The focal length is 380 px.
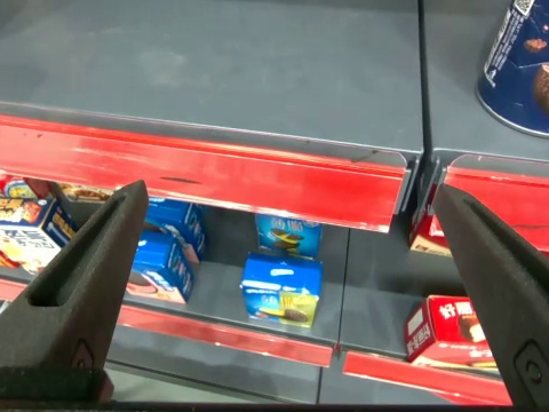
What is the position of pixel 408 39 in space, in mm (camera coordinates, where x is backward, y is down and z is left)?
(-250, -110, -89)

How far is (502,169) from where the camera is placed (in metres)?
0.187

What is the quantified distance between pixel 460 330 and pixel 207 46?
398 mm

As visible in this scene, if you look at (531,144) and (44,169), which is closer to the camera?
(531,144)

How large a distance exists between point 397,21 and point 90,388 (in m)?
0.282

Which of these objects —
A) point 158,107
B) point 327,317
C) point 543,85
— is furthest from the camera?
point 327,317

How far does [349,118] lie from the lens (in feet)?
0.687

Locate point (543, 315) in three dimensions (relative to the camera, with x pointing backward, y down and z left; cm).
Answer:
(-7.6, 2.2, -5.4)

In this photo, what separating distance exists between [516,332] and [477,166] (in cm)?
12.4

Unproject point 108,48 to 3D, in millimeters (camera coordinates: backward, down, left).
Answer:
(-261, -111, 118)

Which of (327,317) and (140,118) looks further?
(327,317)

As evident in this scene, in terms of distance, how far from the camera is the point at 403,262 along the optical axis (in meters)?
0.590

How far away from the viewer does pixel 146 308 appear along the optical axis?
1.819ft

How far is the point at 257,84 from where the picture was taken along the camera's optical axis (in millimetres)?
230

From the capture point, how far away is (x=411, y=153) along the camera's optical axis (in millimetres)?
194

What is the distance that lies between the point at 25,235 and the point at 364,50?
503 mm

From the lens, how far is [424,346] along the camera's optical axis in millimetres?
454

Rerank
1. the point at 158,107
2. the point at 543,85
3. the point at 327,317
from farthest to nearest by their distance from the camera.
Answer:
the point at 327,317, the point at 158,107, the point at 543,85

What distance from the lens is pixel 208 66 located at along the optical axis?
243mm

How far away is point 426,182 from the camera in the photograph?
0.205m

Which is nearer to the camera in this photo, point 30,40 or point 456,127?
point 456,127

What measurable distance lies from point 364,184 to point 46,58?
23.5cm

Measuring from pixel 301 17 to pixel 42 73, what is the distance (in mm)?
183
